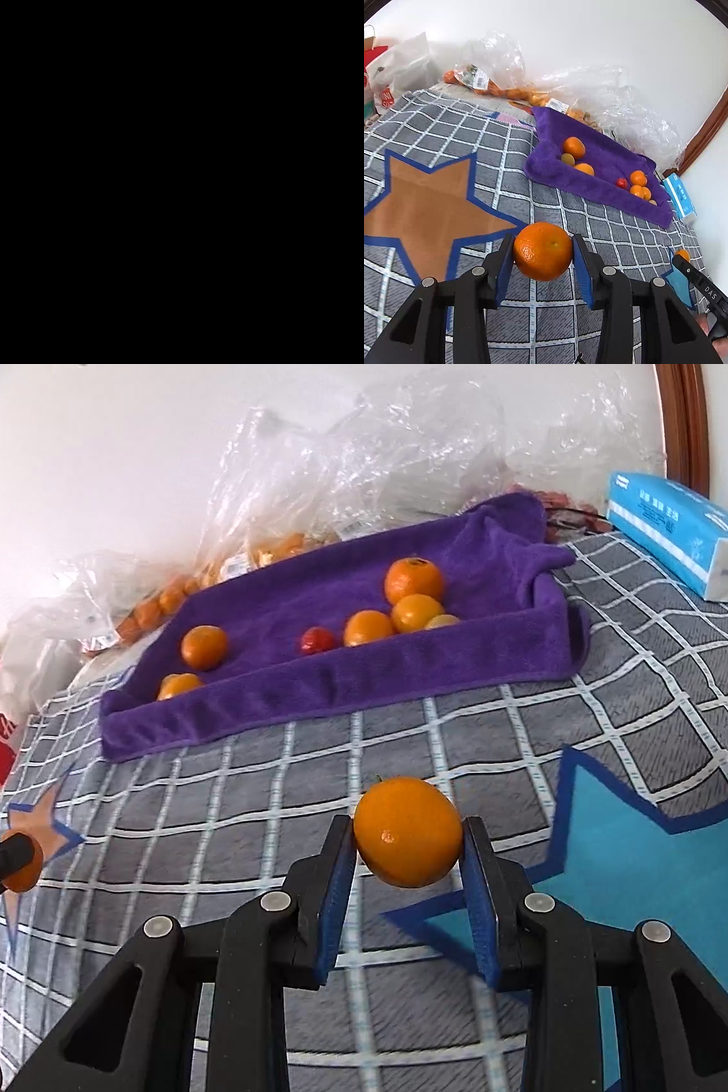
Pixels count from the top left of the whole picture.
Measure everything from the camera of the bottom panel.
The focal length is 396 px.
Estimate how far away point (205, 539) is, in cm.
42.0
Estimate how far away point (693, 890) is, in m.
0.109
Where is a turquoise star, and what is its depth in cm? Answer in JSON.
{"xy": [643, 898], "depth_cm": 11.4}
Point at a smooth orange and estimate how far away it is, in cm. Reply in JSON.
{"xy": [409, 831], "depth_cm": 10.3}
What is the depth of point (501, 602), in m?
0.268
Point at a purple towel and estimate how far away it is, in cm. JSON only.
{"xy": [362, 675], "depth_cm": 21.2}
